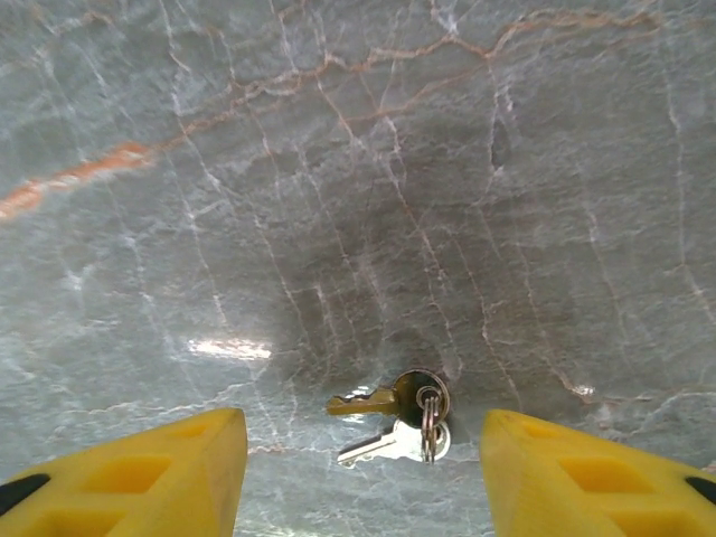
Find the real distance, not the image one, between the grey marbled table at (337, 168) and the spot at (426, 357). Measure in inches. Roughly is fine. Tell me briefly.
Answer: Between the grey marbled table at (337, 168) and the spot at (426, 357), the distance is 2 inches.
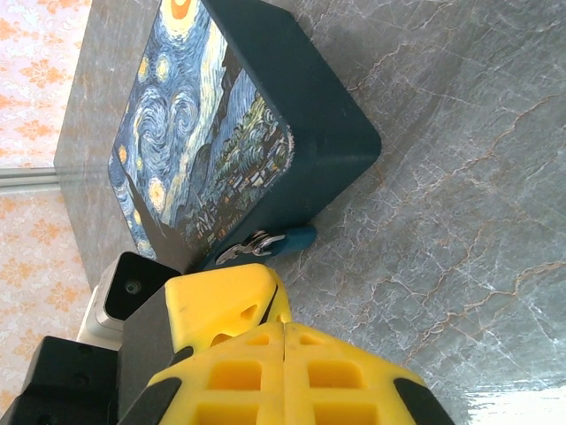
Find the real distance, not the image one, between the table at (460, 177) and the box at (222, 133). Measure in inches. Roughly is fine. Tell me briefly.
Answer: Between the table at (460, 177) and the box at (222, 133), the distance is 5 inches.
